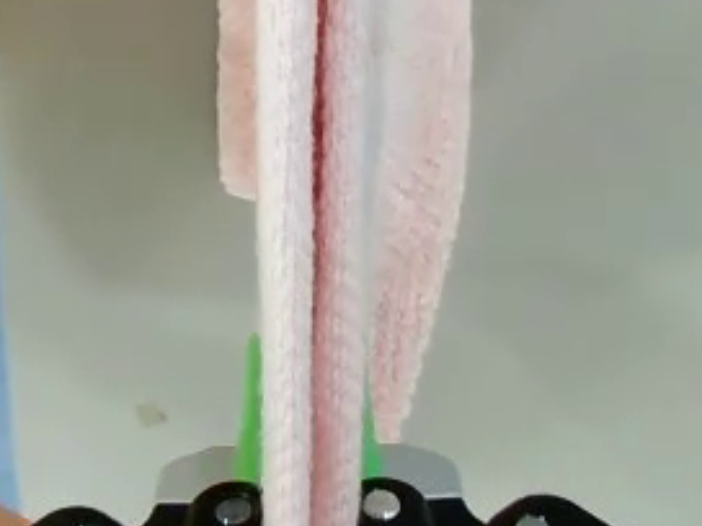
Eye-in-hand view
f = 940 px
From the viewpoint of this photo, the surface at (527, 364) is 21.3 in away.
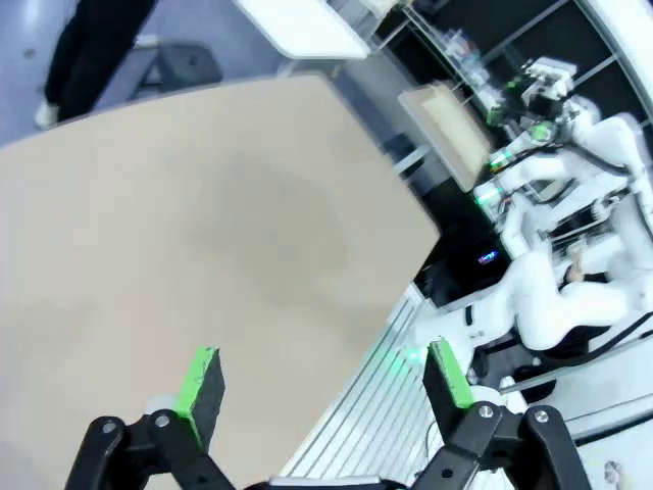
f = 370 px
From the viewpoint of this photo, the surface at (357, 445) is 28.3 in away.
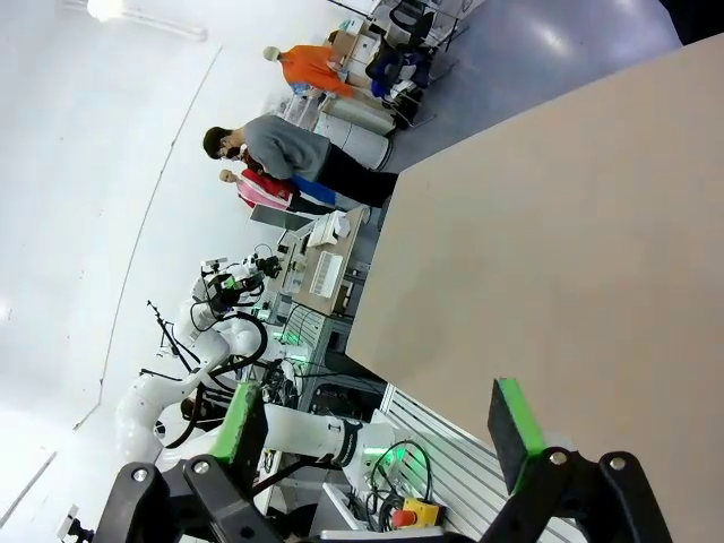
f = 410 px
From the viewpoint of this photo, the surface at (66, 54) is 120.3 in away.
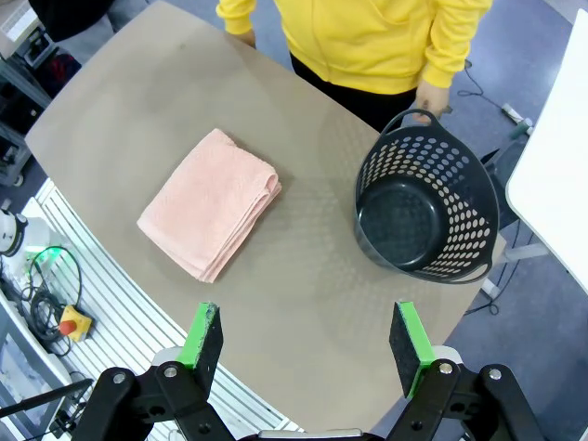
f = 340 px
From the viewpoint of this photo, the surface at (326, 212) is 27.2 in away.
